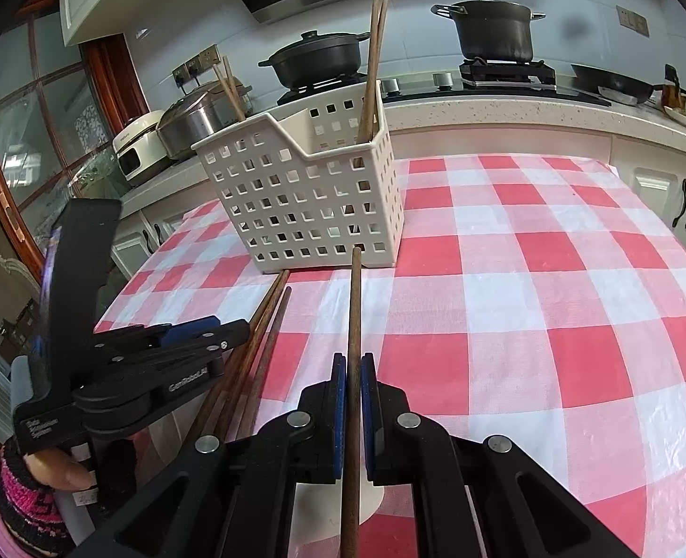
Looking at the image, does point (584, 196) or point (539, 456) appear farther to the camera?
point (584, 196)

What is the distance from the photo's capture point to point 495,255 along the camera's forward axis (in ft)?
0.72

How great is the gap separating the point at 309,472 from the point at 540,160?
1.594ft

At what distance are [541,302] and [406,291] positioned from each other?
0.10 m

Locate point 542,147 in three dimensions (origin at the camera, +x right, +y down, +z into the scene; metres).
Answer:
(0.326, -0.222, 0.362)

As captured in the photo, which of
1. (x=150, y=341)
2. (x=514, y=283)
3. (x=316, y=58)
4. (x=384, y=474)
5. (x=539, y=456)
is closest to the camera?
(x=384, y=474)

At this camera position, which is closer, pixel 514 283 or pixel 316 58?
pixel 514 283

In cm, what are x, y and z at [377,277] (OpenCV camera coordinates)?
(2.8, -0.1, 24.0)

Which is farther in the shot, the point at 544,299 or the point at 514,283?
the point at 514,283

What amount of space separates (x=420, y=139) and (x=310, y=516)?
482mm

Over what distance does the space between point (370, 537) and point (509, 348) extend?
13.5 cm

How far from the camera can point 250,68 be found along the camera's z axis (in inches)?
33.72

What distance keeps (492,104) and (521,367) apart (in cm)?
39.0

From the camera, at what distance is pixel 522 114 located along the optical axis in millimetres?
331

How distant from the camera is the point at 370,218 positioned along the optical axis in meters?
0.21

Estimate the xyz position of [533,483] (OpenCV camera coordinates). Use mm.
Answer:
(46, 50, 47)

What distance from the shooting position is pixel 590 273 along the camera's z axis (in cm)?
17.3

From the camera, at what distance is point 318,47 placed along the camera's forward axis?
508 mm

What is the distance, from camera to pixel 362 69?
80.4cm

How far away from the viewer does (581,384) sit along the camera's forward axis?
119 mm

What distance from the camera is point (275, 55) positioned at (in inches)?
21.52

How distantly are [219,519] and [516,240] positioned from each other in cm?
27.5

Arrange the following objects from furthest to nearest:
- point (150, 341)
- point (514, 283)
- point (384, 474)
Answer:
point (514, 283) > point (150, 341) > point (384, 474)
